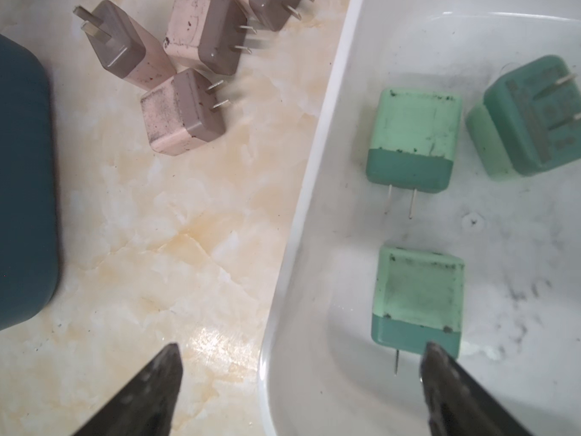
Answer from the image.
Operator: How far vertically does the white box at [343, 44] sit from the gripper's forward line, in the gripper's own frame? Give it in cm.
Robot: up: 9.1
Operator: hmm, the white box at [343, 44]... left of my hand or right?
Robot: right
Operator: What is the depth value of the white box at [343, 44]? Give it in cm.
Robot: 12.0
